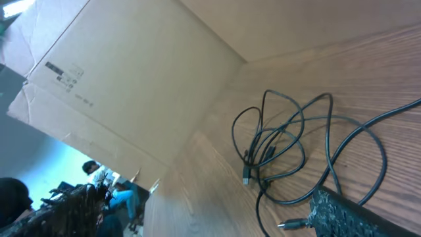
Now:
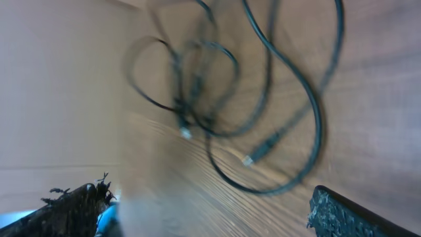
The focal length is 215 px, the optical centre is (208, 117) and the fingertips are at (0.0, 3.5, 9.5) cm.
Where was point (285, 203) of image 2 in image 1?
out of view
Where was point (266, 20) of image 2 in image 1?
[337, 148]
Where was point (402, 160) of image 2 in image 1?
out of view
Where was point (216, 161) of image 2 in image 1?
[259, 214]
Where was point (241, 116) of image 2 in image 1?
[290, 193]
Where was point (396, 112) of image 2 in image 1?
out of view
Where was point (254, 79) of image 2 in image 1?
[310, 174]
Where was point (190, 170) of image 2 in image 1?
[233, 208]
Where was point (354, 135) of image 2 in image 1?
out of view
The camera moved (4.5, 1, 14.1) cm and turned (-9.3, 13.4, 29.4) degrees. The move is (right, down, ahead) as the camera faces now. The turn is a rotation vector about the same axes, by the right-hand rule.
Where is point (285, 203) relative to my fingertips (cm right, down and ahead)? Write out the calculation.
Match in image 1: out of view, so can't triangulate
Depth by eye ≈ 18.7 cm
Right of the camera = (x - centre x) · depth / focal length = (285 - 208) · 18.7 / 215 = 6.7 cm
Down from the camera = (y - centre y) · depth / focal length = (203 - 117) · 18.7 / 215 = 7.5 cm
From the fingertips = (right, down, depth) - fingertips = (6.7, 7.5, 18.7) - (0.0, 3.5, 9.5) = (6.7, 4.0, 9.2) cm
Would closing now pinch that exact spot? no
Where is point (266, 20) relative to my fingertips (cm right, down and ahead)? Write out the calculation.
Match in image 1: (337, 148)
Lens distortion: small
Corrected for the turn = (337, 148) rotated by (9.3, -13.4, -29.4) degrees = (269, 64)
Disparity in y = 64 - 20 = 44 px
Pixels from centre = 64 - 117 = -53 px
Depth = (focal length · move down - pixels from centre · move ahead) / disparity = (215 · 1 - (-53) · 14.1) / 44 = (215 - (-747.3)) / 44 = 962.3 / 44 = 21.9 cm
Right of the camera ≈ 6.0 cm
Down from the camera ≈ -10.0 cm
From the fingertips = (right, down, depth) - fingertips = (6.0, -10.0, 21.9) - (0.0, 3.5, 9.5) = (6.0, -13.5, 12.4) cm
Would closing now pinch that exact spot? no
